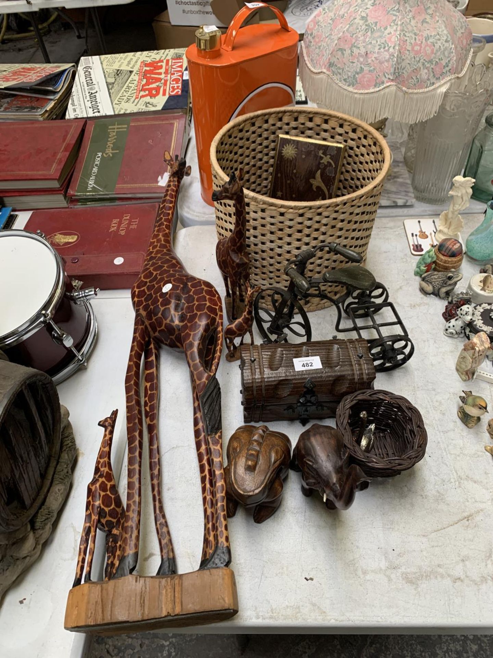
Planning a pinch grasp: is the carved giraffe figure with long neck at 200,343 narrower than the 60 millimetres finger gap? no
What's the distance to the carved giraffe figure with long neck at 200,343 from the camera position, in mm? A rough figure will do. Write numbers in words. seven hundred sixty millimetres
